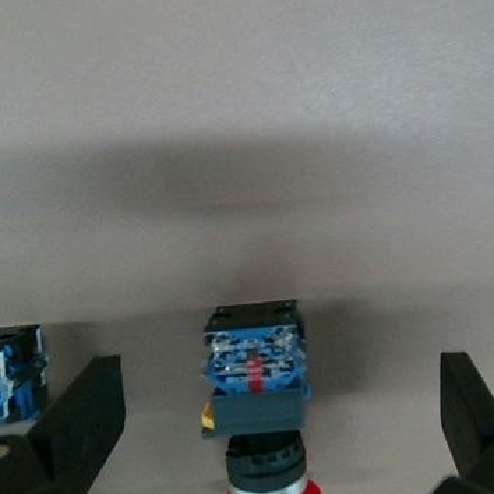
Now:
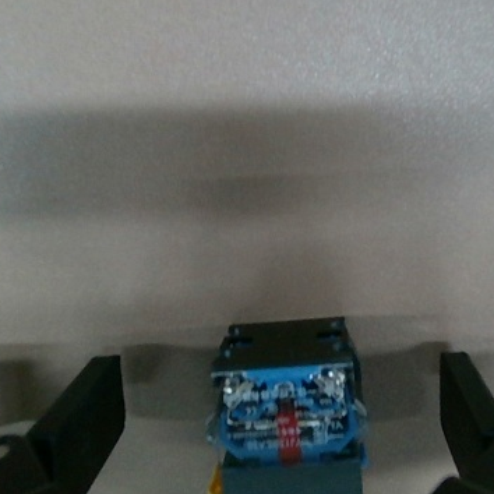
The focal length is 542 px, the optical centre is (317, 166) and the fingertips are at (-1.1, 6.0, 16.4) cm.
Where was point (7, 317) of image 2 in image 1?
[63, 302]
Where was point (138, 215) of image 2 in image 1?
[153, 231]
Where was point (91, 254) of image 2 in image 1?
[121, 257]
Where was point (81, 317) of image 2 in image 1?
[115, 301]
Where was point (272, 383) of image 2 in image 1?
[243, 339]
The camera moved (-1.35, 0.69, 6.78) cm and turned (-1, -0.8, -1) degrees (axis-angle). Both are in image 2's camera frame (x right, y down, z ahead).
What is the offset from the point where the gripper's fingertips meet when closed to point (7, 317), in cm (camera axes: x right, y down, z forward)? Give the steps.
In image 1: (63, 302)
Lens distortion: small
With the camera's turn undone = (63, 302) rotated by (1, 0.8, 1) degrees = (71, 287)
Shift in x = 71 - 7 = 64 px
Pixels from centre = 71 - 317 = -246 px
Depth = (focal length · move right - pixels from centre · move ahead) / shift = (542 · (-1.35) - (-246) · 6.78) / 64 = (-731.7 - (-1667.88)) / 64 = 936.18 / 64 = 14.6 cm
Right of the camera = (x - centre x) · depth / focal length = (7 - 317) · 14.6 / 542 = -8.4 cm
Down from the camera = (y - centre y) · depth / focal length = (317 - 166) · 14.6 / 542 = 4.1 cm
Offset = (right, down, depth) - fingertips = (-8.4, 4.1, 14.6) - (-1.1, 6.0, 16.4) = (-7.3, -1.9, -1.8) cm
Is that point where the fingertips would close? no
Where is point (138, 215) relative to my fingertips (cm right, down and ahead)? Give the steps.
In image 1: (153, 231)
Lens distortion: small
With the camera's turn undone = (153, 231) rotated by (1, 0.8, 1) degrees = (161, 218)
Shift in x = 161 - 138 = 23 px
Pixels from centre = 161 - 317 = -156 px
Depth = (focal length · move right - pixels from centre · move ahead) / shift = (542 · (-1.35) - (-156) · 6.78) / 23 = (-731.7 - (-1057.68)) / 23 = 325.98 / 23 = 14.2 cm
Right of the camera = (x - centre x) · depth / focal length = (138 - 317) · 14.2 / 542 = -4.7 cm
Down from the camera = (y - centre y) · depth / focal length = (215 - 166) · 14.2 / 542 = 1.3 cm
Offset = (right, down, depth) - fingertips = (-4.7, 1.3, 14.2) - (-1.1, 6.0, 16.4) = (-3.6, -4.7, -2.2) cm
Is that point where the fingertips would close? no
